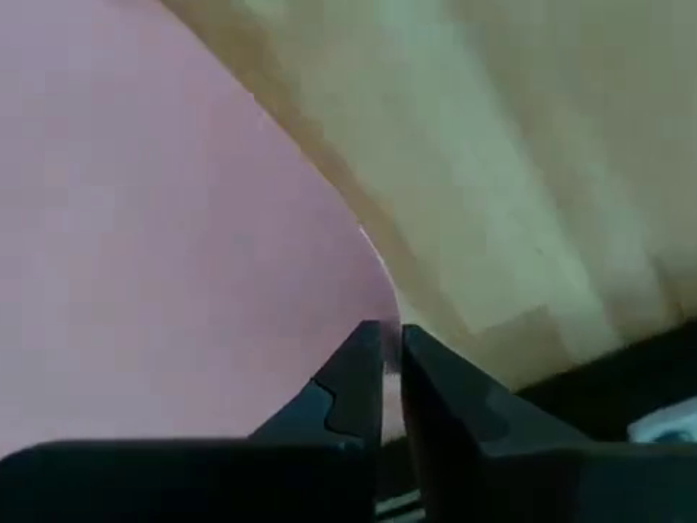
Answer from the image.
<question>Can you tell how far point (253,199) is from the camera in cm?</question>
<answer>10.9</answer>
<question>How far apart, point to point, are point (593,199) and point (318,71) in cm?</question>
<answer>7.0</answer>
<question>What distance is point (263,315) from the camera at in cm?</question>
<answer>13.0</answer>
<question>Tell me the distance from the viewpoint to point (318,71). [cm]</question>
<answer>9.3</answer>
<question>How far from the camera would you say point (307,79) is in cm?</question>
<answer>9.4</answer>
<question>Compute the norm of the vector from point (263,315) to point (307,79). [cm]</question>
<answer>6.4</answer>
